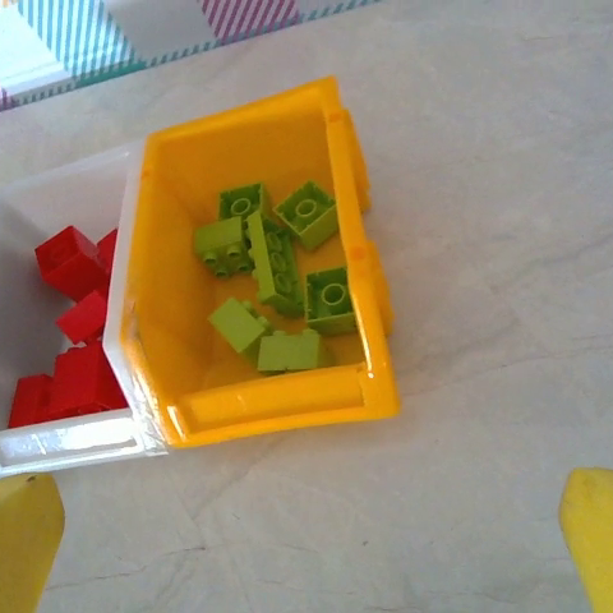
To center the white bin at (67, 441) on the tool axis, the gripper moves 129 millimeters left and 110 millimeters down.
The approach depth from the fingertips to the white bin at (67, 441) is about 141 millimeters.
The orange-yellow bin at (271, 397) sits 147 millimeters from the gripper's fingertips.
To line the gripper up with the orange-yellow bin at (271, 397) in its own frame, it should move 17 millimeters left and 71 millimeters down.
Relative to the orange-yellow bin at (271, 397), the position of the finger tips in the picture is lower.
